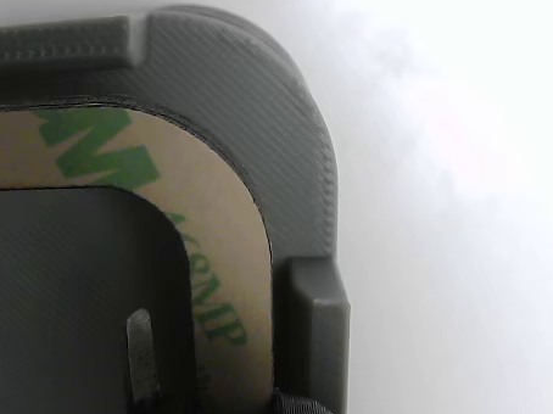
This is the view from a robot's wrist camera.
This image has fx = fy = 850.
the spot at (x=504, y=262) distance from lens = 0.21 m
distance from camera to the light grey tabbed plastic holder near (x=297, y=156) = 0.14 m
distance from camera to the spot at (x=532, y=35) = 0.19 m
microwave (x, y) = microwave not found
